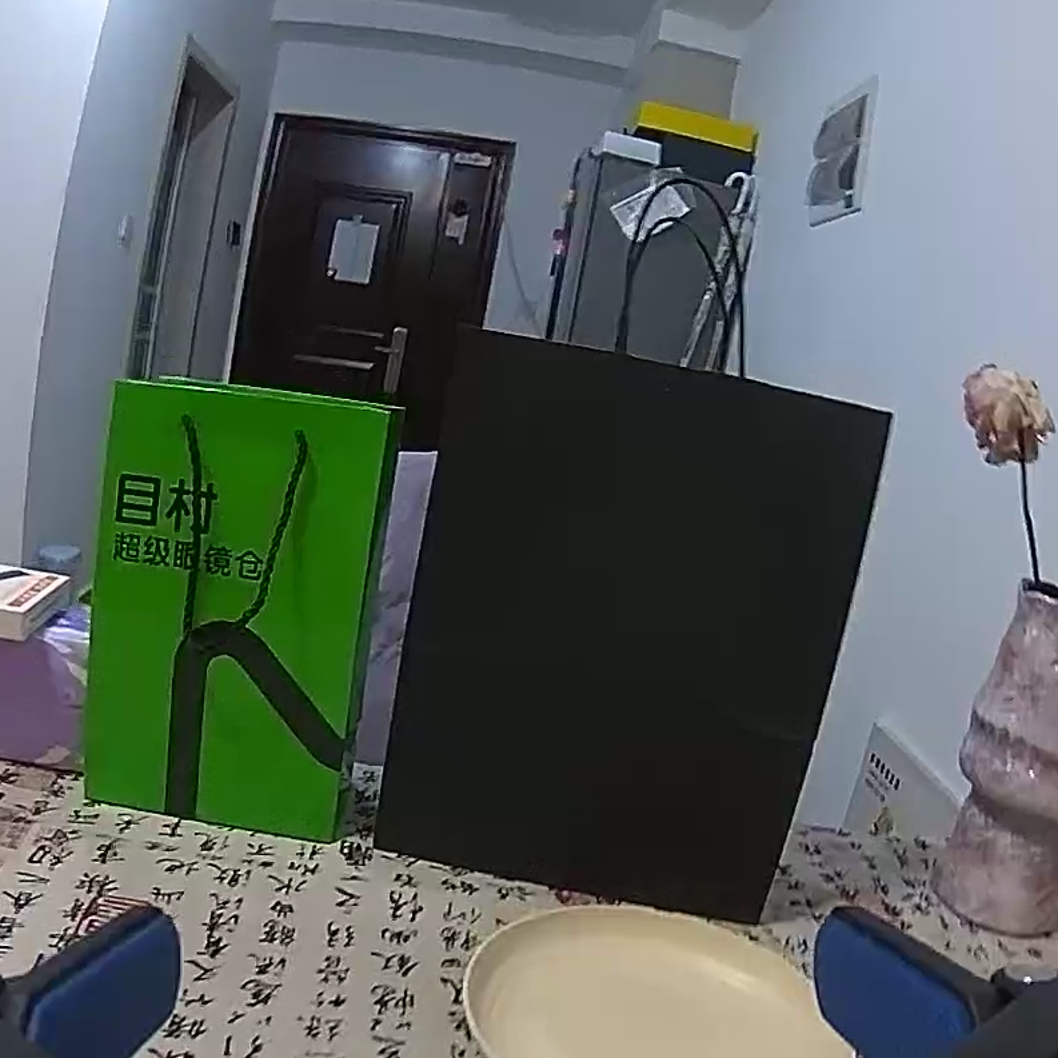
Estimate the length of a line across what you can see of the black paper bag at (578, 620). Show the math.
Physical size: about 26.1 cm
Endpoints: (414, 588), (834, 670)
Apparent size = sqrt((834 - 414)^2 + (670 - 588)^2) = 428 px
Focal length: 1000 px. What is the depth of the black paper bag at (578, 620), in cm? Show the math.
Distance = focal length * physical size / apparent size = 1000 * 26.1 / 428 = 61.0 cm
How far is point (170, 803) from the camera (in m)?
0.64
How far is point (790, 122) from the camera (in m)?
2.66
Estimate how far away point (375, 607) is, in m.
0.64
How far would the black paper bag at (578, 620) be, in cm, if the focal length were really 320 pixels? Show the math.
Distance = focal length * physical size / apparent size = 320 * 26.1 / 428 = 19.5 cm
